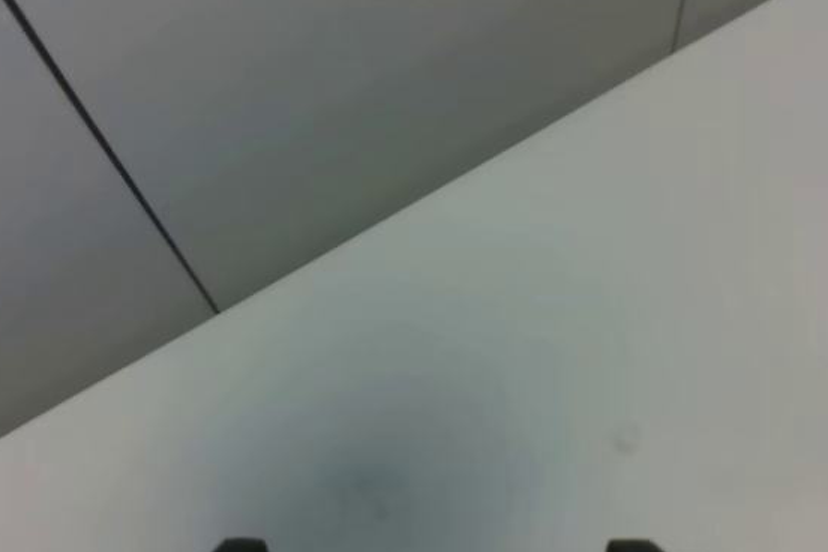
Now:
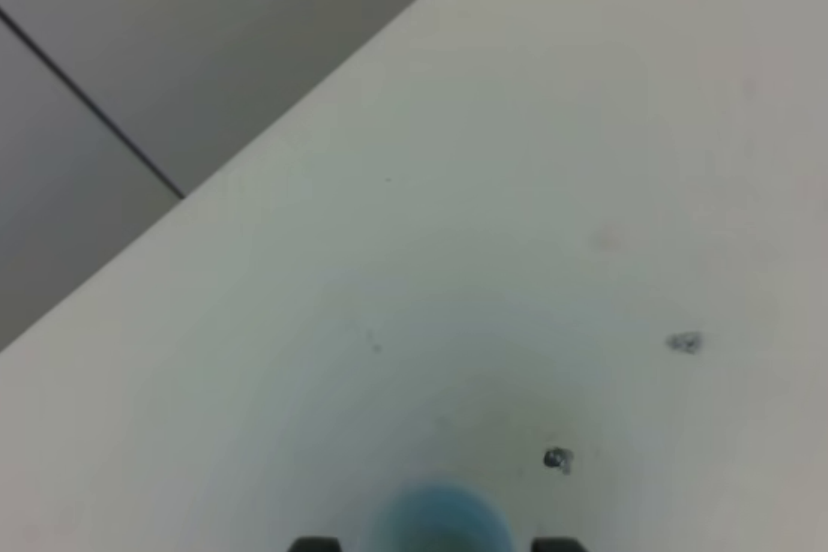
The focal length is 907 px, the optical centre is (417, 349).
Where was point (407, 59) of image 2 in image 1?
[454, 217]
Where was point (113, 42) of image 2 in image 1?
[162, 146]
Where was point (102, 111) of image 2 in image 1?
[134, 205]
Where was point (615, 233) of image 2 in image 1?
[637, 434]
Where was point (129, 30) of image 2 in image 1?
[181, 136]
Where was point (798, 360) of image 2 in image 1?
out of view
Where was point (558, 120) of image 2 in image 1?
[595, 309]
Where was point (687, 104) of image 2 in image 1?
[721, 318]
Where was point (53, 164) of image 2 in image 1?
[72, 248]
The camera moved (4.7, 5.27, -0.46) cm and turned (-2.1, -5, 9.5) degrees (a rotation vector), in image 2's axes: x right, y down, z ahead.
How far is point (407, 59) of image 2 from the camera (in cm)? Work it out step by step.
Match in image 1: (454, 217)
Lens distortion: small
With the camera's turn undone = (454, 217) rotated by (2.1, 5, -9.5) degrees = (508, 171)
Shift in y = 171 − 59 = 112 px
Pixels from centre = 171 − 349 = -178 px
Depth = (focal length × move down − pixels from centre × move ahead) / shift = (907 × 5.27 − (-178) × (-0.46)) / 112 = (4779.89 − 81.88) / 112 = 4698.01 / 112 = 41.9 cm
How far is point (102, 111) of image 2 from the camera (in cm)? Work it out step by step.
Match in image 1: (134, 205)
Lens distortion: small
With the camera's turn undone = (134, 205) rotated by (2.1, 5, -9.5) degrees = (195, 216)
Shift in y = 216 − 111 = 105 px
Pixels from centre = 216 − 349 = -133 px
Depth = (focal length × move down − pixels from centre × move ahead) / shift = (907 × 5.27 − (-133) × (-0.46)) / 105 = (4779.89 − 61.18) / 105 = 4718.71 / 105 = 44.9 cm
